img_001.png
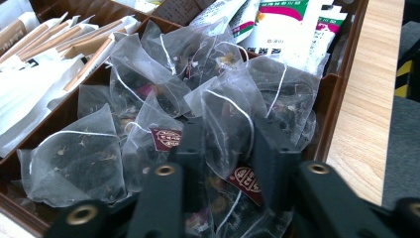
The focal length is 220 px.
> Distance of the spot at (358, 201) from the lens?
53 millimeters
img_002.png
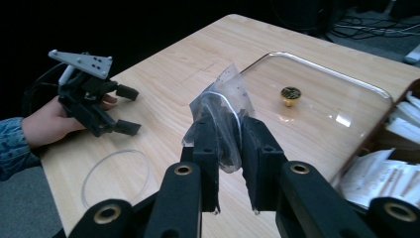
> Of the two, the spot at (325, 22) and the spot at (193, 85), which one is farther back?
the spot at (325, 22)
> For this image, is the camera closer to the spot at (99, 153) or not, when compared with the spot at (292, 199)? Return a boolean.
false
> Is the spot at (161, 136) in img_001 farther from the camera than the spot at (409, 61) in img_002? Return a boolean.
false
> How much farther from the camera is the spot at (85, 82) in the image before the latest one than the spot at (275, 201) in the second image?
43 millimeters
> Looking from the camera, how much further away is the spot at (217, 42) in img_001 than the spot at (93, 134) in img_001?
23 millimeters
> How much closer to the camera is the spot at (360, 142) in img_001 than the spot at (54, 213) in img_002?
843 millimeters
